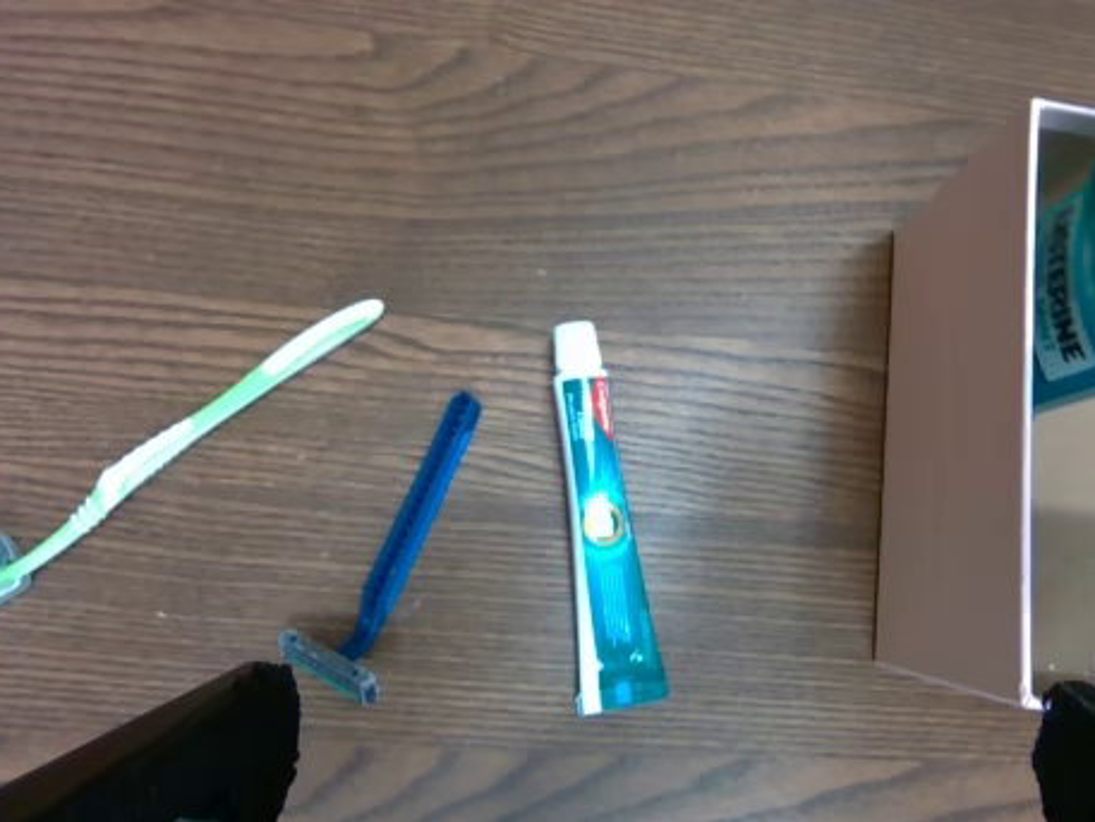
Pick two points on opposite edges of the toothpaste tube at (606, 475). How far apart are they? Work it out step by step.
Physical size ≈ 13.8 cm
Edge pixels: (596, 335), (623, 705)
Size in the image = √((623 − 596)² + (705 − 335)²) = 371 px
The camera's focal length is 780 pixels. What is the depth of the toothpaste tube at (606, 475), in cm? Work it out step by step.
Depth = focal length × physical size ÷ size in the image = 780 × 13.8 ÷ 371 = 29.0 cm
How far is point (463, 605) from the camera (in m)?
0.290
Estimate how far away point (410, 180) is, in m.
0.316
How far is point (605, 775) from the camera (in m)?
0.286
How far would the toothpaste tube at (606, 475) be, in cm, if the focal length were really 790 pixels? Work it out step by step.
Depth = focal length × physical size ÷ size in the image = 790 × 13.8 ÷ 371 = 29.4 cm
